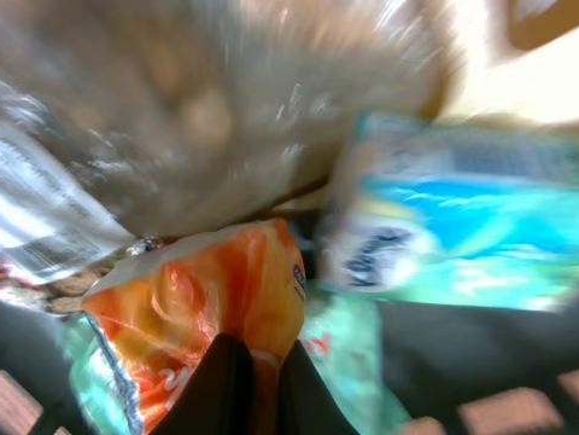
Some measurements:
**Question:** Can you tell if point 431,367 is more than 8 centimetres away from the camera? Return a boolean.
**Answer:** True

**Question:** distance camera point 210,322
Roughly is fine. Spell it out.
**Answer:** Nine centimetres

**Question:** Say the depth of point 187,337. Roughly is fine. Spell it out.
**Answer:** Nine centimetres

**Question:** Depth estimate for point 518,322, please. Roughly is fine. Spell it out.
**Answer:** Sixteen centimetres

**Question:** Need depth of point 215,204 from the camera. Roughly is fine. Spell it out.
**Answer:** Twelve centimetres

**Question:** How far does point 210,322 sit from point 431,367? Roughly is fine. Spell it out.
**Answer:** Eleven centimetres

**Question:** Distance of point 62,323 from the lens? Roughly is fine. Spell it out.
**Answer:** Fourteen centimetres

